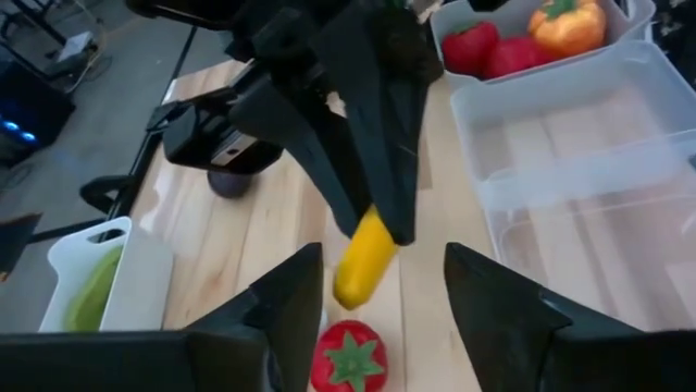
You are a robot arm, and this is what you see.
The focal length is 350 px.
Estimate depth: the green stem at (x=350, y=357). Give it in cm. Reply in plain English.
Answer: In camera coordinates, the green stem at (x=350, y=357) has a depth of 27.2 centimeters.
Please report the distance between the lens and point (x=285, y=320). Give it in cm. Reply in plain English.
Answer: The z-distance from the camera to point (x=285, y=320) is 6.7 centimeters.
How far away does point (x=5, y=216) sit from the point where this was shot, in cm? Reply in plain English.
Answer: The estimated depth of point (x=5, y=216) from the camera is 257.0 centimeters.
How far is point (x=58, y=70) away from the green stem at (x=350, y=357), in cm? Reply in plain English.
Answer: The straight-line distance between point (x=58, y=70) and the green stem at (x=350, y=357) is 459.0 centimeters.
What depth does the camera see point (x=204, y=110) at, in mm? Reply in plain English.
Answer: The distance between the lens and point (x=204, y=110) is 160 millimeters.
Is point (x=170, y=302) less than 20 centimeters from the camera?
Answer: No.
